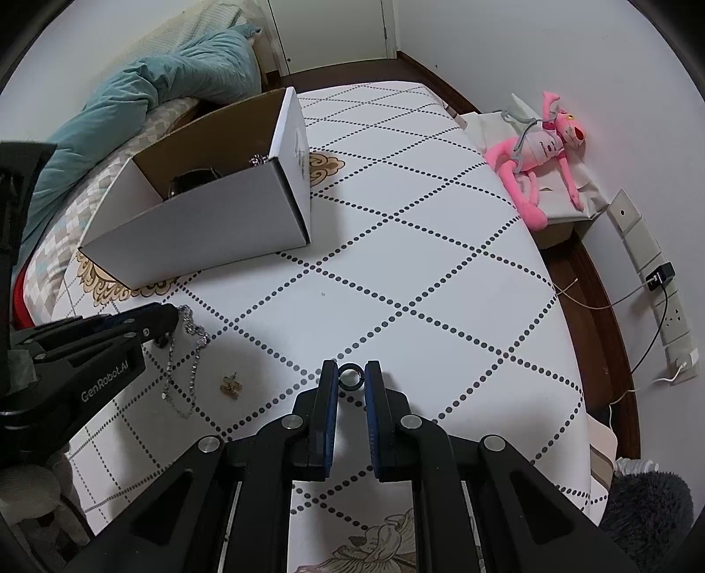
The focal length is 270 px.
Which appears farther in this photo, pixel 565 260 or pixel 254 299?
pixel 565 260

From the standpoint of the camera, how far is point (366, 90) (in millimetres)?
288

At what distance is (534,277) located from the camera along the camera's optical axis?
0.470ft

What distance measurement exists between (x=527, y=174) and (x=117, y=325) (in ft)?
2.54

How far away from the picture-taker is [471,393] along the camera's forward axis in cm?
12.3

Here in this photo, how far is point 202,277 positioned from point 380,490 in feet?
0.59

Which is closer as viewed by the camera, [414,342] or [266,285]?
[414,342]

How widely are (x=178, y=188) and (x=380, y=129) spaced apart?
0.661ft

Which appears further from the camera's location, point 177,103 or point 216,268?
point 177,103

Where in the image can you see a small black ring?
(351,377)

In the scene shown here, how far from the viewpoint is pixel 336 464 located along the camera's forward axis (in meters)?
0.12

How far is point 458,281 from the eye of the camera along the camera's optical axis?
0.15m

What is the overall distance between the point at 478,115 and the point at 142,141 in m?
0.90

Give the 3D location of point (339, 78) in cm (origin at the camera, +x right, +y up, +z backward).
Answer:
(-7.1, 144.3, -134.3)

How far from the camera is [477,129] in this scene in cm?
58.2

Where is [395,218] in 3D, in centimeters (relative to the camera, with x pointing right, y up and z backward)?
(3.1, 5.5, -17.7)

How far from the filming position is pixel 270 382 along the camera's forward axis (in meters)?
0.14

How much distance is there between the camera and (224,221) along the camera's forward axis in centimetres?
14.3
